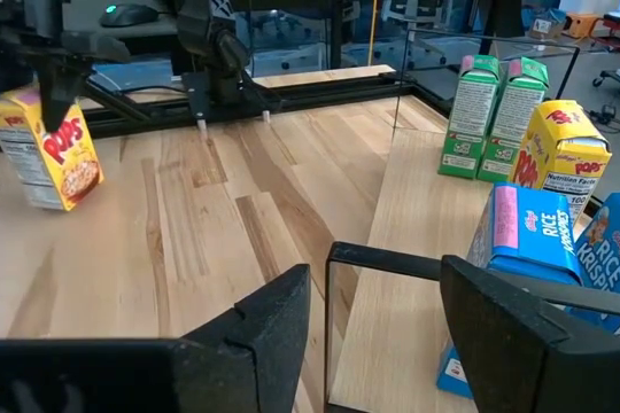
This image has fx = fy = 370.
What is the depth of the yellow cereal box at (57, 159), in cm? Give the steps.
Physical span ≈ 13.1 cm
Edges: (20, 89), (78, 200)
Span in pixels = √((78 - 20)² + (200 - 89)²) = 125 px
Depth = focal length × physical span / span in pixels = 370 × 13.1 / 125 = 38.8 cm
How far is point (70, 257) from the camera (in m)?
0.38
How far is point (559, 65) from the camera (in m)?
3.91
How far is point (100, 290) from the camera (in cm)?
35.0
